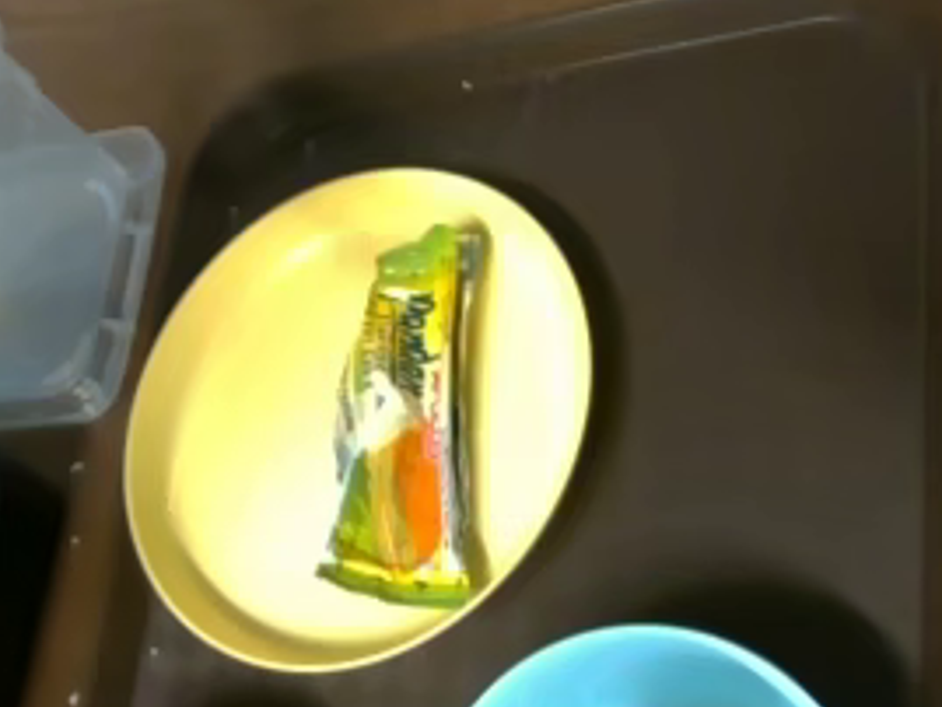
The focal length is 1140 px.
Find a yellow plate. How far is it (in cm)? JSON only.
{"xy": [229, 460], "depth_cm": 43.2}
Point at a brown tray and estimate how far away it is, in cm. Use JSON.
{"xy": [719, 127], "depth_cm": 38.1}
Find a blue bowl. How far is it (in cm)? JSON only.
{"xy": [656, 684], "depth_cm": 31.6}
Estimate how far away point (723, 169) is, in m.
0.38
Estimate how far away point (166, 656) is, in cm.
42.5
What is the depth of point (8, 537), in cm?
44.3
